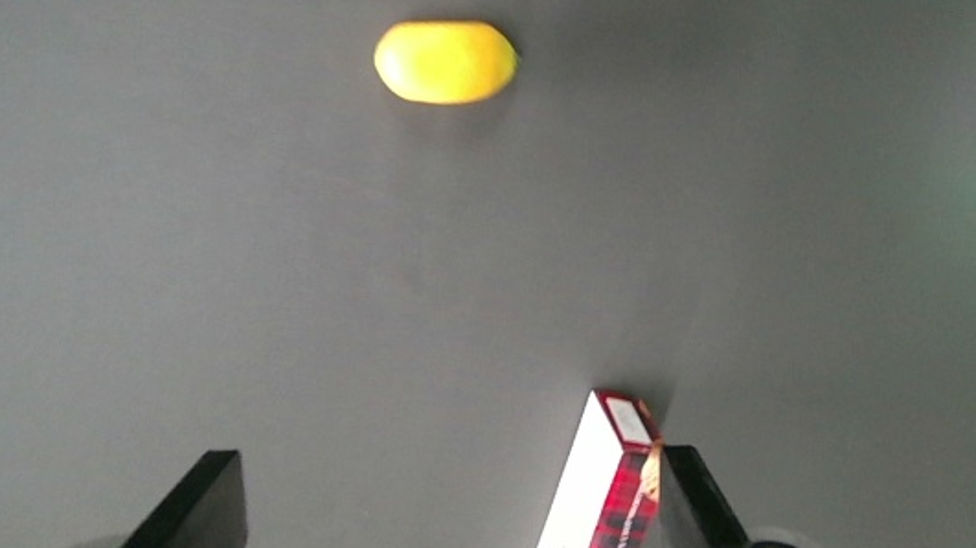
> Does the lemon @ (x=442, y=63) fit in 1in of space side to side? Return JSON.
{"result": false}
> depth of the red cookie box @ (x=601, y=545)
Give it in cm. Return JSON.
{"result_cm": 49}
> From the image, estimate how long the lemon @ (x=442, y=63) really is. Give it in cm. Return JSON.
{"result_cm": 9}
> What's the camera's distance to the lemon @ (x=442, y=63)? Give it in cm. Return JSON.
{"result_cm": 42}
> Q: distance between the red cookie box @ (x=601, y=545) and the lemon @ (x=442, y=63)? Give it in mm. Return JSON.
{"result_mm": 339}
